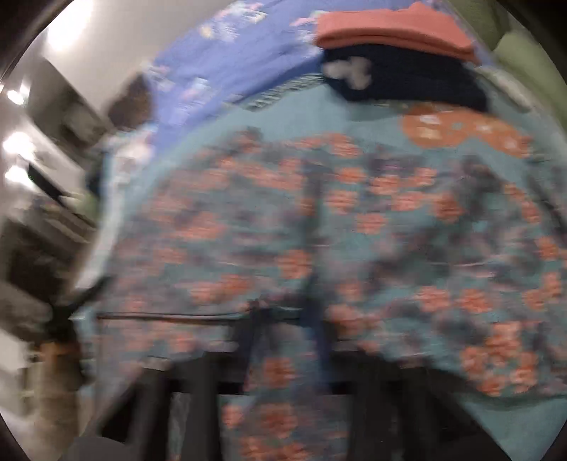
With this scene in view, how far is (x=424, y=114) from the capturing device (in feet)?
0.471

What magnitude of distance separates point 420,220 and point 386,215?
2.0cm

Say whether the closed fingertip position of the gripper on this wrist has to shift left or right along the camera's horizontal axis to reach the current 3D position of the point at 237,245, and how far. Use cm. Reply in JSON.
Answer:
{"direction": "left", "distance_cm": 3.4}

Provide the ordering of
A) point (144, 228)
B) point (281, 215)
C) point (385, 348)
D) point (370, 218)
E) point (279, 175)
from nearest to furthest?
point (385, 348) → point (370, 218) → point (281, 215) → point (279, 175) → point (144, 228)

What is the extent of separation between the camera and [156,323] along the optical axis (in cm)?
15.4

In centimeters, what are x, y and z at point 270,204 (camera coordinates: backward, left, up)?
(-15.6, 1.0, 3.2)

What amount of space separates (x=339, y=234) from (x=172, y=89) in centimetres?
117.4

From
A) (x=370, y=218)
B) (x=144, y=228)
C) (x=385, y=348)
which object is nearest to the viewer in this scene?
(x=385, y=348)

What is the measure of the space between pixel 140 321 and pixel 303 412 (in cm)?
16.6

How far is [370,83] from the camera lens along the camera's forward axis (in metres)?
0.167

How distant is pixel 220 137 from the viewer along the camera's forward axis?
25.1 cm

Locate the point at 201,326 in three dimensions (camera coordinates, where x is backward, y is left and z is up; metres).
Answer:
(-0.132, 0.056, -0.051)

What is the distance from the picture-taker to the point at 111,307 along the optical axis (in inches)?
8.14

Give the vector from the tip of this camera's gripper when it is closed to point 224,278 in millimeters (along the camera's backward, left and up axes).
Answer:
(-12, 41, 17)

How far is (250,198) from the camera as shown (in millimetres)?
170

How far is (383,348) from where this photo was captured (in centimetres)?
8.0

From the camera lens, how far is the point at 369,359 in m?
0.072

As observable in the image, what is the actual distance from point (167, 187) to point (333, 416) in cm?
31.6

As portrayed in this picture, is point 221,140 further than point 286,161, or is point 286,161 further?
point 221,140

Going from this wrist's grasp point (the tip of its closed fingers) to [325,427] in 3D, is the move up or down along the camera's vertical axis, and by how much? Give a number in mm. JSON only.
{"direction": "down", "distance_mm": 45}

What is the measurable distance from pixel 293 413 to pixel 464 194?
14.1 centimetres

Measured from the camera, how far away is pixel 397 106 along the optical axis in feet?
0.532

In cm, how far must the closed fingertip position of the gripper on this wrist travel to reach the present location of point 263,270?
2.8

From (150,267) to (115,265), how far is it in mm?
124

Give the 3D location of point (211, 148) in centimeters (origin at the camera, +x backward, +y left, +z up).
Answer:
(-25.0, 9.4, 13.1)

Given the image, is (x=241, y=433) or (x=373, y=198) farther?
(x=373, y=198)

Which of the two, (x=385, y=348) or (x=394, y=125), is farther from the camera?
(x=394, y=125)
